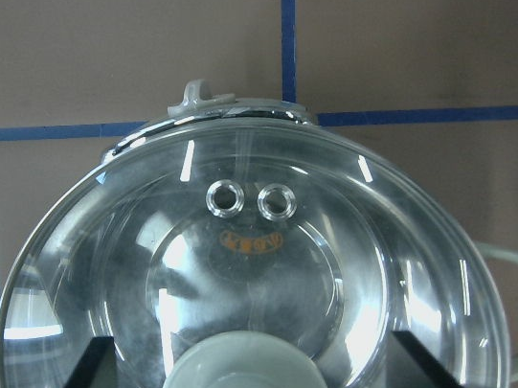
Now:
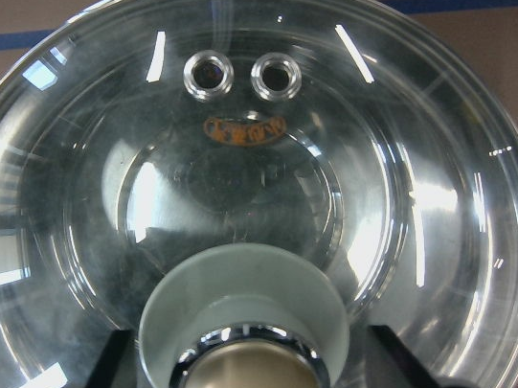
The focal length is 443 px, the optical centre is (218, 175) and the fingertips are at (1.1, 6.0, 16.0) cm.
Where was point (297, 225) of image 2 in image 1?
[302, 309]
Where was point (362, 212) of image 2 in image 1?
[361, 300]
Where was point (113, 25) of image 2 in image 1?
[155, 151]
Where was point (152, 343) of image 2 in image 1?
out of view
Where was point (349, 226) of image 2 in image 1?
[349, 311]
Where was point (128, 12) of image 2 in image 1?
[167, 144]
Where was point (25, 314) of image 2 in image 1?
[59, 366]
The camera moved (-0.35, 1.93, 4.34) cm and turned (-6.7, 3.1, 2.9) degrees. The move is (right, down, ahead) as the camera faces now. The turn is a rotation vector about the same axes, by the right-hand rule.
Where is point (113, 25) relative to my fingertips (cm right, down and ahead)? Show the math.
Match in image 1: (155, 151)
Lens distortion: small
With the camera's turn undone = (155, 151) rotated by (6.7, -3.1, -2.9) degrees = (127, 102)
Disparity in y = 102 - 25 = 77 px
Pixels from centre = 102 - 175 = -73 px
Depth = (focal length · move down - pixels from centre · move ahead) / disparity = (443 · 1.93 - (-73) · 4.34) / 77 = (854.99 - (-316.82)) / 77 = 1171.81 / 77 = 15.2 cm
Right of the camera = (x - centre x) · depth / focal length = (113 - 218) · 15.2 / 443 = -3.6 cm
Down from the camera = (y - centre y) · depth / focal length = (25 - 175) · 15.2 / 443 = -5.1 cm
From the fingertips = (right, down, depth) - fingertips = (-3.6, -5.1, 15.2) - (1.1, 6.0, 16.0) = (-4.7, -11.1, -0.8) cm
Between the fingers? no
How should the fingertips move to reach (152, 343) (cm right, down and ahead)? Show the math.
Match in image 1: out of view, so can't triangulate
Depth by eye ≈ 14.2 cm
Right of the camera = (x - centre x) · depth / focal length = (152 - 218) · 14.2 / 443 = -2.1 cm
Down from the camera = (y - centre y) · depth / focal length = (343 - 175) · 14.2 / 443 = 5.4 cm
From the fingertips = (right, down, depth) - fingertips = (-2.1, 5.4, 14.2) - (1.1, 6.0, 16.0) = (-3.2, -0.6, -1.8) cm
Between the fingers? maybe
